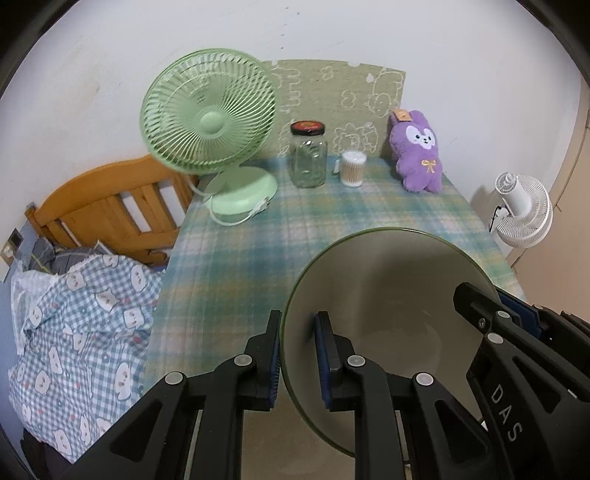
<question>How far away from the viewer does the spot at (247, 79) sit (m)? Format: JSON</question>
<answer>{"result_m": 0.237}</answer>
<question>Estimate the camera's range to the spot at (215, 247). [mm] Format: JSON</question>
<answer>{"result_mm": 390}</answer>
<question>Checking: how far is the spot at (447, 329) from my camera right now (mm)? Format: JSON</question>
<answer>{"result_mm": 126}</answer>
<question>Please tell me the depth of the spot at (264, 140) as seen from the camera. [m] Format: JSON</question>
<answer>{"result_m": 0.349}</answer>
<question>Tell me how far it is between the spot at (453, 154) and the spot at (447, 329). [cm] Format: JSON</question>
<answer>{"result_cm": 70.2}</answer>
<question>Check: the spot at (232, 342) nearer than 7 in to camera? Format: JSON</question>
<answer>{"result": false}</answer>
